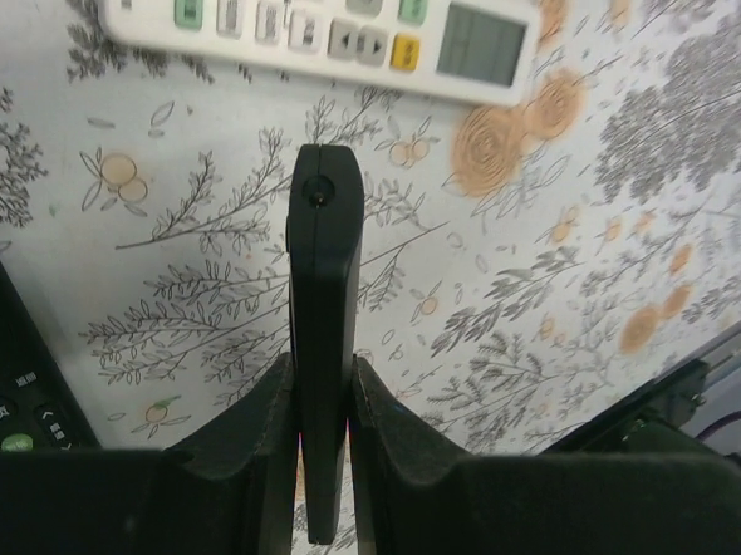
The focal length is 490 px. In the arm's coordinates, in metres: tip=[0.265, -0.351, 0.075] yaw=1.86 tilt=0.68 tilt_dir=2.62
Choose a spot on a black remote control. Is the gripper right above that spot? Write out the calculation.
Black remote control: pixel (5, 398)
Going straight down, the gripper lands at: (254, 301)
Error right in the image ≈ -0.087 m
Error up in the image ≈ -0.009 m
Image right, in the arm's axes = (cos(yaw), sin(yaw)) = (cos(1.86), sin(1.86)) = (-0.285, 0.958)
Image up, in the arm's axes = (-sin(yaw), cos(yaw)) = (-0.958, -0.285)
Move = error right × image right + error up × image up = -0.087 × (-0.285, 0.958) + (-0.009) × (-0.958, -0.285) = (0.033, -0.081) m
Goal = tip + move = (0.265, -0.351) + (0.033, -0.081) = (0.298, -0.432) m
Distance to move = √(0.033² + (-0.081)²) = 0.087 m
Lined up (within 0.02 m)? 0.087 ≥ 0.02, so no
